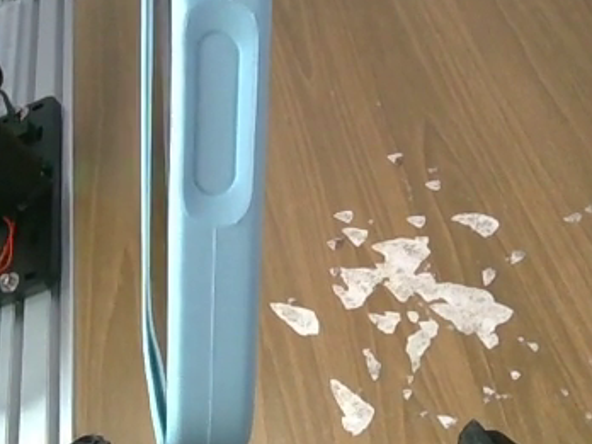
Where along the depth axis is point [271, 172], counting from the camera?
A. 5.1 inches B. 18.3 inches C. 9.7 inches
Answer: B.
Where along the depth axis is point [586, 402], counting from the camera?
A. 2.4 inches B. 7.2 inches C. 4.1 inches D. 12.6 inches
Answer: D.
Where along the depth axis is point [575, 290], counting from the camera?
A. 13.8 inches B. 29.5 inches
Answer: A.
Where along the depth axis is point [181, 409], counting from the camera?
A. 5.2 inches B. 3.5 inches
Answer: B.
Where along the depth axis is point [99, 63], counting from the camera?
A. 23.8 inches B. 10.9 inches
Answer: A.
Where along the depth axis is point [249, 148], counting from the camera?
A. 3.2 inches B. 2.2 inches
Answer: A.
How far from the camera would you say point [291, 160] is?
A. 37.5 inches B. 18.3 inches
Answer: B.
